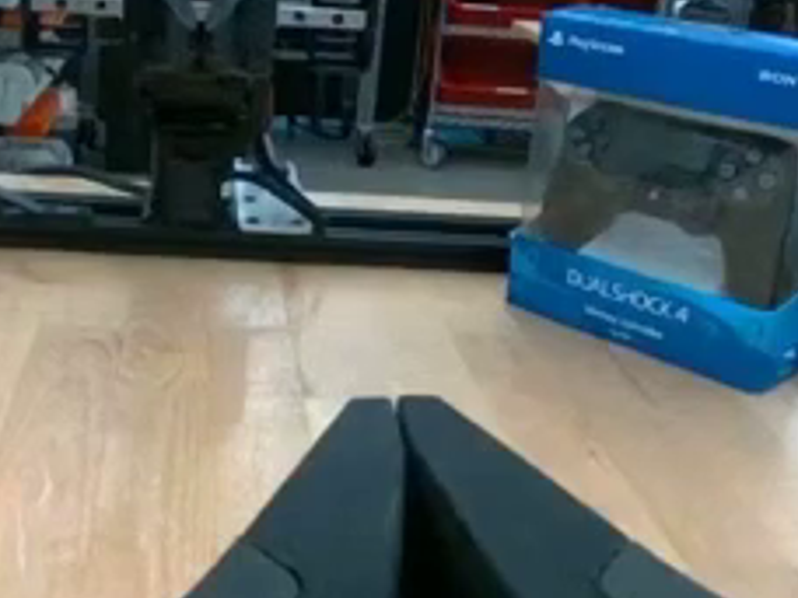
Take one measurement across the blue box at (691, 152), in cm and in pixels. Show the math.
Real size ~ 17.6 cm
Edges: (659, 355), (711, 30)
Size in the image = sqrt((711 - 659)**2 + (355 - 30)**2) = 329 px
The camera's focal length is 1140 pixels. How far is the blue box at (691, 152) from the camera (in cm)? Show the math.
Depth = focal length * real size / size in the image = 1140 * 17.6 / 329 = 61.0 cm
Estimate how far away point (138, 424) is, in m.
0.513
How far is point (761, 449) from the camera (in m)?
0.530
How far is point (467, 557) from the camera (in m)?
0.076
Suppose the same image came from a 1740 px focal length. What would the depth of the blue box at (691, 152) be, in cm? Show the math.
Depth = focal length * real size / size in the image = 1740 * 17.6 / 329 = 93.1 cm
